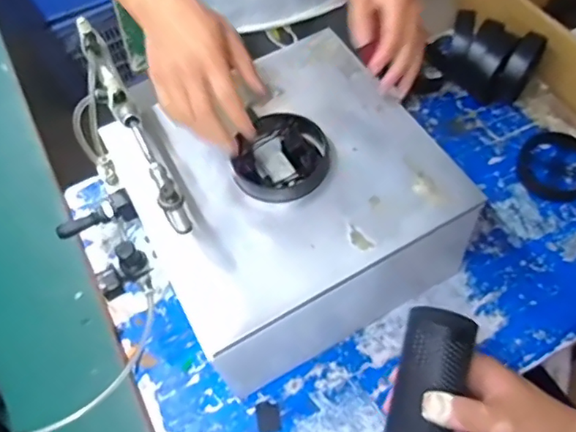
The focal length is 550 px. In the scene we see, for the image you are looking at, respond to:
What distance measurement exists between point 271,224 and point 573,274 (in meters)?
0.381

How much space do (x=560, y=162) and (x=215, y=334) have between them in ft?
1.721

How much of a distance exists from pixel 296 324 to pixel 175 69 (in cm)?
31.4

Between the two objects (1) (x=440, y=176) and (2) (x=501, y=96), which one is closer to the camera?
(1) (x=440, y=176)

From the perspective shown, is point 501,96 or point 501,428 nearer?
point 501,428

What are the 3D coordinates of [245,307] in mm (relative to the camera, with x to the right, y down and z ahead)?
(-39, 84, 507)

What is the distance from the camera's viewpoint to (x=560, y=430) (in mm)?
401

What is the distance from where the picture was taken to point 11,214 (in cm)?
78.0

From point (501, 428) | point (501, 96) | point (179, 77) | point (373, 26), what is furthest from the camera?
point (501, 96)

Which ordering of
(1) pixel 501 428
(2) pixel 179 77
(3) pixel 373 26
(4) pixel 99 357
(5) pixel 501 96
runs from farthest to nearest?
(5) pixel 501 96 → (4) pixel 99 357 → (3) pixel 373 26 → (2) pixel 179 77 → (1) pixel 501 428

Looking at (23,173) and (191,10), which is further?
(23,173)

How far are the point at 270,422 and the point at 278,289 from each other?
6.96 inches

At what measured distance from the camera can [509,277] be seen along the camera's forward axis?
653mm

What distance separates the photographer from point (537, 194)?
0.711 metres

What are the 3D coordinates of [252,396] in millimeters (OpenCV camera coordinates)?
(-39, 201, 612)

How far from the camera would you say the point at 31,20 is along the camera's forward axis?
66.26 inches

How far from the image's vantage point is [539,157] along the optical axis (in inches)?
29.10

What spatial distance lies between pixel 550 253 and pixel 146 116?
1.655ft

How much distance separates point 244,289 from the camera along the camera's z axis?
51.6 centimetres

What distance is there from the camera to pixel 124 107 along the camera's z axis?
0.556m

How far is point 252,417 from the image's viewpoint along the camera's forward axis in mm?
599

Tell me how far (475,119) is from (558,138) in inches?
4.54

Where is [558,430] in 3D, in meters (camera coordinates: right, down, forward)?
(0.203, 0.161, 0.401)
